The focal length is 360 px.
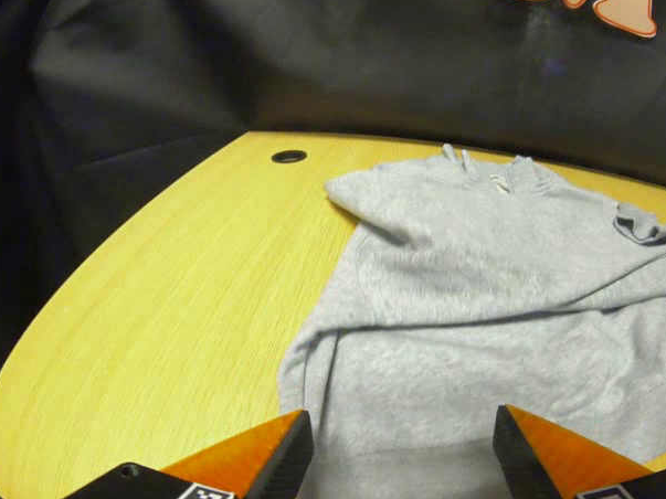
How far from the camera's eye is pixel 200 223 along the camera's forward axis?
14.31 inches

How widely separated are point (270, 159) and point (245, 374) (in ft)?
1.254

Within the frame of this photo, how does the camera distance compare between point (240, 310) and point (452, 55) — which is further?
point (452, 55)

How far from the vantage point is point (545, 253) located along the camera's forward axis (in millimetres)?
268

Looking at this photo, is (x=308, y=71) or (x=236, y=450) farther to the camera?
(x=308, y=71)

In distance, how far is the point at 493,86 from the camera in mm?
457

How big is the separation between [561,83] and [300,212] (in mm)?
464

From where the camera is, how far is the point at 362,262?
272mm

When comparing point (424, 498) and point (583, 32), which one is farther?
point (583, 32)

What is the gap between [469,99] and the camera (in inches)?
19.00

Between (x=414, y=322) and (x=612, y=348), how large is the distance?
14.6 centimetres

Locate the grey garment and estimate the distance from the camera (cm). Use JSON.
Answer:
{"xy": [497, 317], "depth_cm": 21.9}

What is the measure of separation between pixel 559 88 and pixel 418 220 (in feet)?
1.381

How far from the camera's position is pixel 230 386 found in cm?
20.2

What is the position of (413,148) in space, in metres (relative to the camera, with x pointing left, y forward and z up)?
(-0.123, 0.536, 0.186)

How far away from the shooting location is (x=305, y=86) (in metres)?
0.530

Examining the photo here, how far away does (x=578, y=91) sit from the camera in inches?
16.33

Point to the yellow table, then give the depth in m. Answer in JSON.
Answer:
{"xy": [144, 306], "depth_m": 0.263}

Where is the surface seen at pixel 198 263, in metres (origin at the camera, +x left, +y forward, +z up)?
(0.124, 0.307, -0.012)
